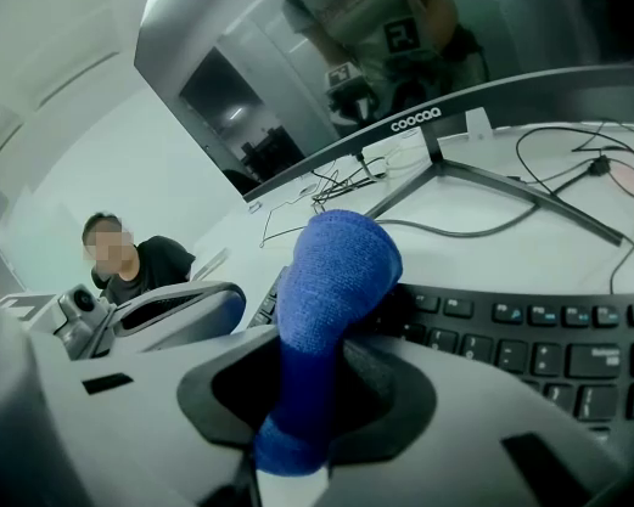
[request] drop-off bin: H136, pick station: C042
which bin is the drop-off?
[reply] The drop-off bin is H136.
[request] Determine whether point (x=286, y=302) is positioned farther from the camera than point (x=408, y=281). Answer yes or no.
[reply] No.
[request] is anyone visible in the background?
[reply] Yes, one person.
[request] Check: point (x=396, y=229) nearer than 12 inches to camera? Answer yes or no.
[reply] Yes.
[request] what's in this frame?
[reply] A gripper holding something blue and fuzzy over a white desk with a black keyboard, a monitor and loose cables, with a person in the background at left.
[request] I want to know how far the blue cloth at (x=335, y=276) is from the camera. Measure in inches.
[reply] 3.3 inches.
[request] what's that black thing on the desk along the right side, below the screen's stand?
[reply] It's a computer keyboard.
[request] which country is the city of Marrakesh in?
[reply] Morocco
